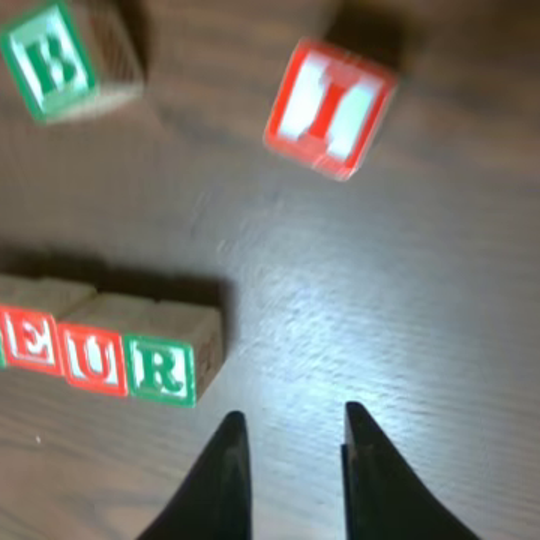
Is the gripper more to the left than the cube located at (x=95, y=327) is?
no
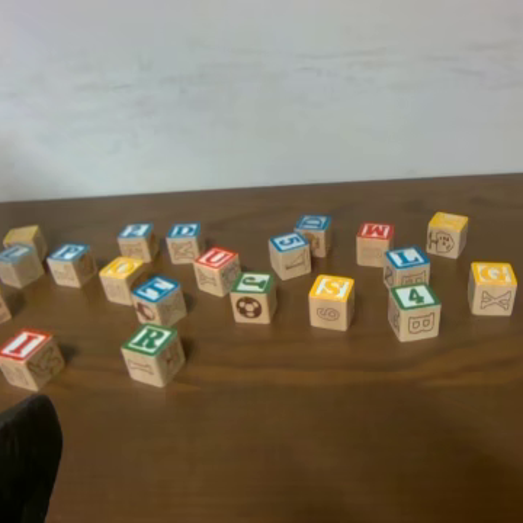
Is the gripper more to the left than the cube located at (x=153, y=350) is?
no
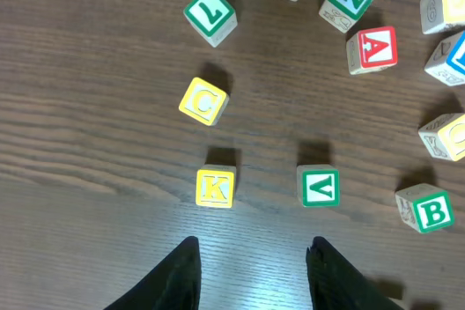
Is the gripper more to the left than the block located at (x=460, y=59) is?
yes
